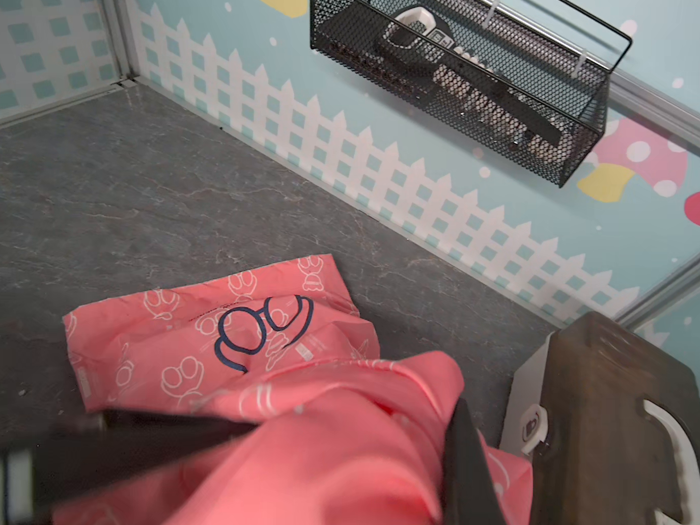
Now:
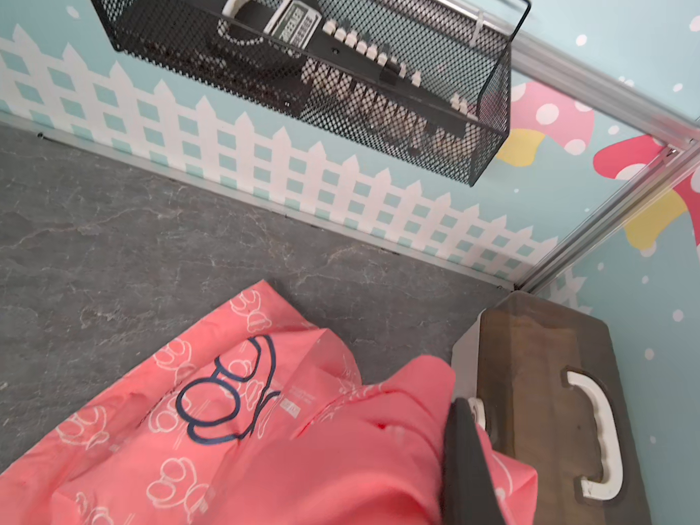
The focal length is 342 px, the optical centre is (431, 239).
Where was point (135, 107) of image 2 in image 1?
[290, 115]
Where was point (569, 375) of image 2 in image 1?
[646, 403]
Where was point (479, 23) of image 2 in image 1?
[582, 57]
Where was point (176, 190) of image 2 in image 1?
[301, 183]
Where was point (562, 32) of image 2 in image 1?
[659, 75]
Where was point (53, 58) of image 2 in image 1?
[248, 74]
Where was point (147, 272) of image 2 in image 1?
[268, 236]
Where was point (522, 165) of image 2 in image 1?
[607, 201]
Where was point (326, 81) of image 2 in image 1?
[451, 83]
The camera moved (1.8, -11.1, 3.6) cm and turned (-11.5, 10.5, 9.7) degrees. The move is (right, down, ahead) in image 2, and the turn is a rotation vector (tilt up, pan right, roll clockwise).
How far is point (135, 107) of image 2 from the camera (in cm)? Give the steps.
Match in image 1: (290, 115)
Lens distortion: small, but non-square pixels can throw off triangulation
Estimated depth ≈ 55.4 cm
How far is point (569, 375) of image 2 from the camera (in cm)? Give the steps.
Match in image 1: (646, 403)
Lens distortion: small, but non-square pixels can throw off triangulation
Estimated depth ≈ 45.6 cm
